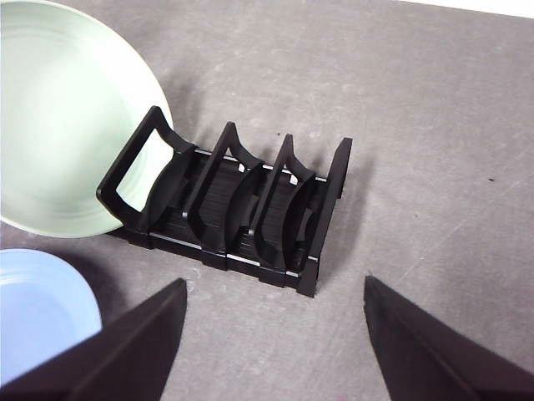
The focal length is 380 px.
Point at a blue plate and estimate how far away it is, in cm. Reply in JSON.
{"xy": [48, 307], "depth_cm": 33.0}
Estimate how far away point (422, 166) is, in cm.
39.3
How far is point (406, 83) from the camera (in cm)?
45.9
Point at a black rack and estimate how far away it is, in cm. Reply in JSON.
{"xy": [238, 213], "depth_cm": 35.6}
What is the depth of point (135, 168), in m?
0.383
